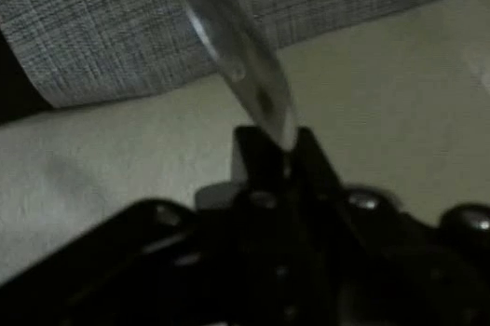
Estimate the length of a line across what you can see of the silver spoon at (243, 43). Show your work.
Real size ≈ 1.3 cm
Edge pixels: (214, 61), (262, 33)
Size in the image = √((262 − 214)² + (61 − 33)²) = 56 px
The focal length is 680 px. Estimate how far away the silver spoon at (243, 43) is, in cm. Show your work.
Distance = focal length × real size / size in the image = 680 × 1.3 / 56 = 15.8 cm
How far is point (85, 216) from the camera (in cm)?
42.8
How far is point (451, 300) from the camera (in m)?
0.093
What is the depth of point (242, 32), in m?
0.163
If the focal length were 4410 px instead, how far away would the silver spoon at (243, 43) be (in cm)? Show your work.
Distance = focal length × real size / size in the image = 4410 × 1.3 / 56 = 102.4 cm
